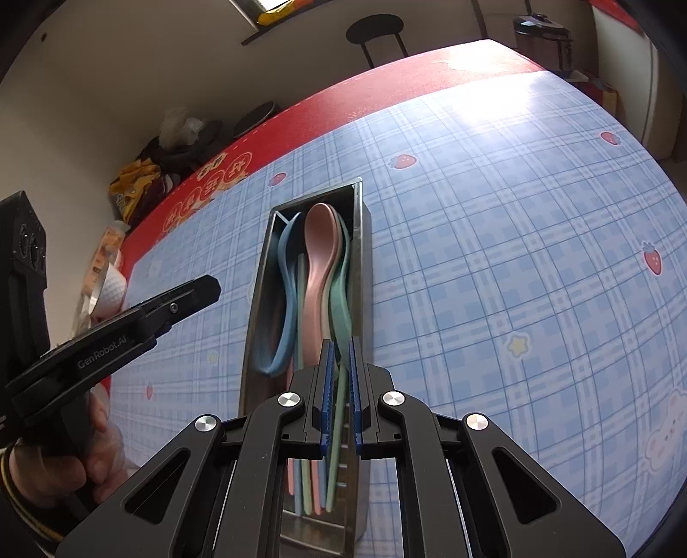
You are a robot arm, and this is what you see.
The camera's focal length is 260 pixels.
the spot at pixel (460, 73) camera depth ... 0.285 metres
measured depth of the spot at pixel (388, 510) ... 0.131 metres
the spot at pixel (236, 270) observed depth ... 0.302 metres
3D distance between the spot at pixel (159, 309) and the spot at pixel (381, 182) ... 0.227 metres
closer to viewer the spot at pixel (381, 182) vs the spot at pixel (515, 441) ... the spot at pixel (515, 441)
which nearer the spot at pixel (128, 251) or the spot at pixel (159, 309) ... the spot at pixel (159, 309)
the spot at pixel (388, 510) / the spot at pixel (515, 441) distance ... 0.097 metres
